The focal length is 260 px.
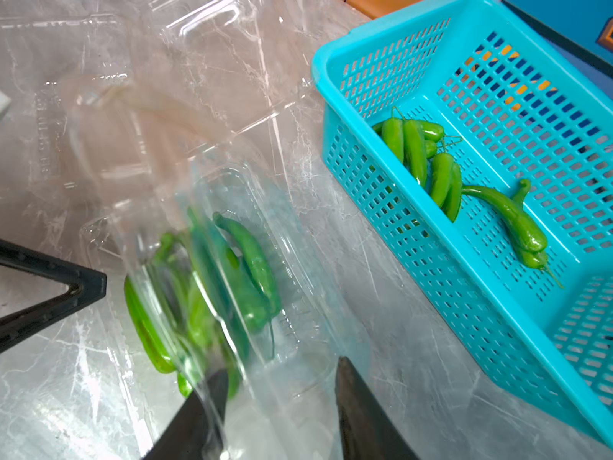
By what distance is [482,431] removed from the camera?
0.826 feet

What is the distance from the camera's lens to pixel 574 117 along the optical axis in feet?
0.987

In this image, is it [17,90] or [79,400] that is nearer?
[79,400]

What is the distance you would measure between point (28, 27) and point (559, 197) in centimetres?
64.5

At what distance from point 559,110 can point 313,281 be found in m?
0.312

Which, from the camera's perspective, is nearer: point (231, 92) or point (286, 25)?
point (231, 92)

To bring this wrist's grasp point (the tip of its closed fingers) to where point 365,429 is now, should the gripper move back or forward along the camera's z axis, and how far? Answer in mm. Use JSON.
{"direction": "back", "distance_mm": 29}

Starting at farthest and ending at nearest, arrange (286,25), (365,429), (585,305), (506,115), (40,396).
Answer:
(286,25) > (506,115) > (585,305) > (40,396) > (365,429)

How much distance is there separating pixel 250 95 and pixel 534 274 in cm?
38.5

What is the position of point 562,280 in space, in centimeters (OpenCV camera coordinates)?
(29.0, 5.4, 32.8)

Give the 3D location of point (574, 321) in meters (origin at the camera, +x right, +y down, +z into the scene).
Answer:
(0.267, 0.086, 0.291)

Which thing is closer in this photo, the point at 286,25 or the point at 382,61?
the point at 382,61

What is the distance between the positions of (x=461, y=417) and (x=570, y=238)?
0.246 metres

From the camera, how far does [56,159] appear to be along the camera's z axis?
225mm

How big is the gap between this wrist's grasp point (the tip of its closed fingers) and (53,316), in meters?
0.141

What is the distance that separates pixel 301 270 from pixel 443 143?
0.245m

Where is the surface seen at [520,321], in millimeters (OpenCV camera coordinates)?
(129, 52, 173)

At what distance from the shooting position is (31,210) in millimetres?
206

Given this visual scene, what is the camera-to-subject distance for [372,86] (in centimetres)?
27.9

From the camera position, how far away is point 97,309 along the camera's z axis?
0.649ft

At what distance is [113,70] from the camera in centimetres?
27.1

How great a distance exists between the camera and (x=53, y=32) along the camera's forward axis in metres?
0.267

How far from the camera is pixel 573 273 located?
1.099ft

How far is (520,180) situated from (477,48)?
0.157 metres

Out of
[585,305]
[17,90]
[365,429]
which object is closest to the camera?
[365,429]

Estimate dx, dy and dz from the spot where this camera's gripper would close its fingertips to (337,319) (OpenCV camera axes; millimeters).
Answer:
(37, 29, 152)

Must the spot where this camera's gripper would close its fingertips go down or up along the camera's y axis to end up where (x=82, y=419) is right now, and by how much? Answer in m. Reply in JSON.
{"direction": "down", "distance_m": 0.081}
